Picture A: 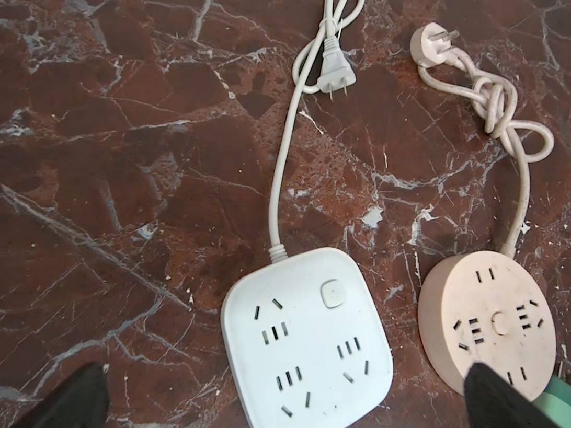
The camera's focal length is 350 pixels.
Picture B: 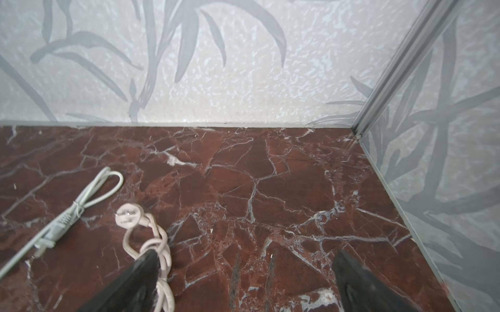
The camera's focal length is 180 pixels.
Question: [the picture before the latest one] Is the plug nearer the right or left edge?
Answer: Right

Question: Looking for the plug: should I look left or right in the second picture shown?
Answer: Left

